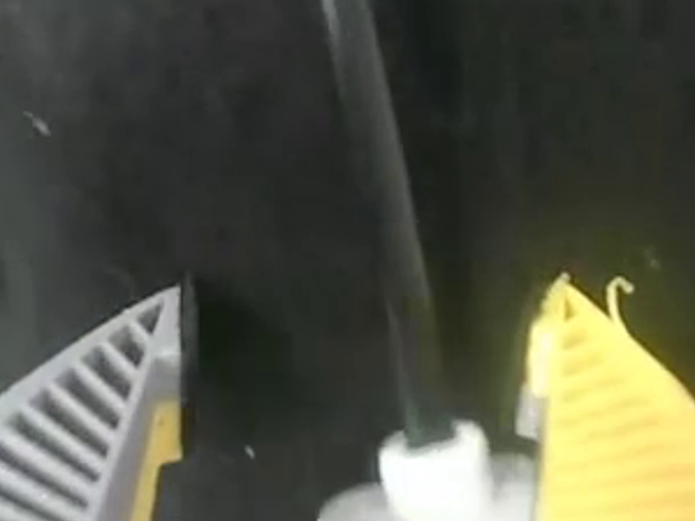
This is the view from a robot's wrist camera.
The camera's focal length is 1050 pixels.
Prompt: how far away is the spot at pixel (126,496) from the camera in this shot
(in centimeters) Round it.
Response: Approximately 10 cm

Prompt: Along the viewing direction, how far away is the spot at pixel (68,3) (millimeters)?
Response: Approximately 114 mm

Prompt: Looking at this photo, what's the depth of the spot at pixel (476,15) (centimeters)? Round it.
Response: Approximately 12 cm

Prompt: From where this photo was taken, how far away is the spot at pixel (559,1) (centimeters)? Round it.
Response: Approximately 12 cm

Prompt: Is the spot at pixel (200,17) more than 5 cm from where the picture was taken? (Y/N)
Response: Y

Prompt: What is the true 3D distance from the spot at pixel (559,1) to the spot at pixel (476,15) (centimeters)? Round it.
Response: Approximately 1 cm

